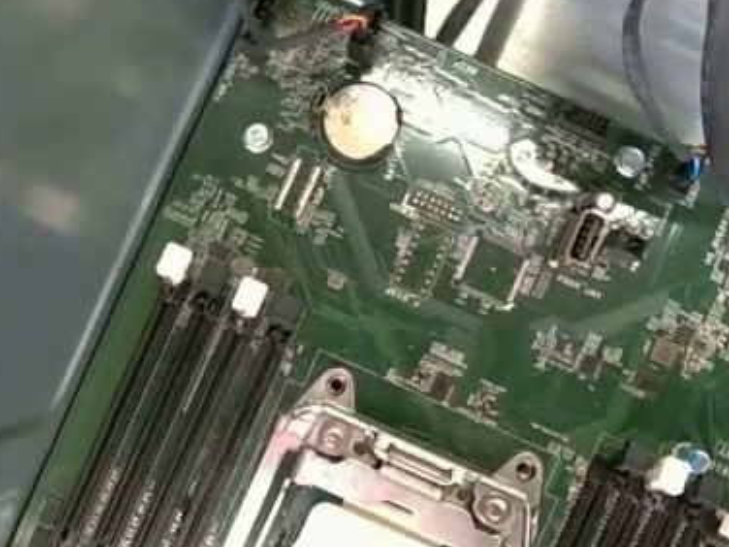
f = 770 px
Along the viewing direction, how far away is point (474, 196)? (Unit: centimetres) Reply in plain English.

The estimated depth of point (474, 196) from the camera is 21 cm.

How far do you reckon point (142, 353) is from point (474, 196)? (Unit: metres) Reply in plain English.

In the real scene, point (142, 353) and point (474, 196) are separated by 0.10 m, point to point.

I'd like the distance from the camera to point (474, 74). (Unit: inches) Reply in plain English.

Along the camera's viewing axis, point (474, 74) is 8 in out.

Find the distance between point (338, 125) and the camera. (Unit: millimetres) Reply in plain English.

The z-distance from the camera to point (338, 125) is 205 mm.

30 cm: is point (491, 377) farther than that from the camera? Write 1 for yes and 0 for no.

0

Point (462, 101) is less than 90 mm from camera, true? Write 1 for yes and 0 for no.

0

